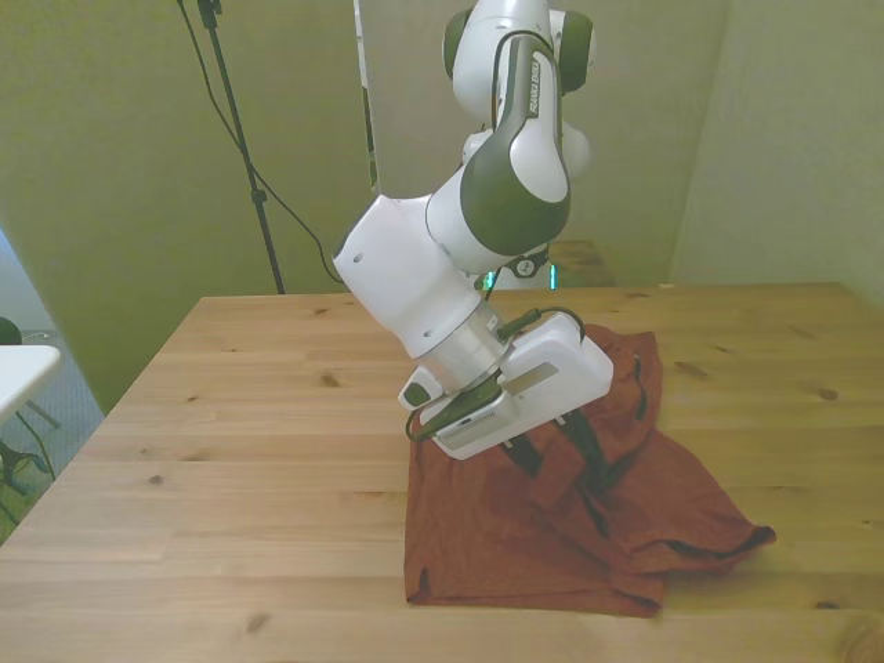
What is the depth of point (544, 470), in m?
0.557
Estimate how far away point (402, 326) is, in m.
0.477
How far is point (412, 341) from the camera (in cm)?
48.4
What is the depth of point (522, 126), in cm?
47.1
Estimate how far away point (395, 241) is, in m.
0.457
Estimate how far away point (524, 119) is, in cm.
47.6
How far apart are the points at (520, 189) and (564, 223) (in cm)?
5.9
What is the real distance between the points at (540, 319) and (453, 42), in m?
0.350
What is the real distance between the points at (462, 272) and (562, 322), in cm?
11.2
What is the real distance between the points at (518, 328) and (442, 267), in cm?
8.5
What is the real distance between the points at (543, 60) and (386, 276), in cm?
29.2
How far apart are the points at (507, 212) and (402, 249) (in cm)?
9.2
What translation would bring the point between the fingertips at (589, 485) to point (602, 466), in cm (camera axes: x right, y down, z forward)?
0.4, -2.8, -3.3
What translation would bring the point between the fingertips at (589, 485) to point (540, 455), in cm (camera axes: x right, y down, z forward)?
-4.7, -2.8, 1.1
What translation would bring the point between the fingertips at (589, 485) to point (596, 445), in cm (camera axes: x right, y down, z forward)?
-0.2, -4.7, -3.1
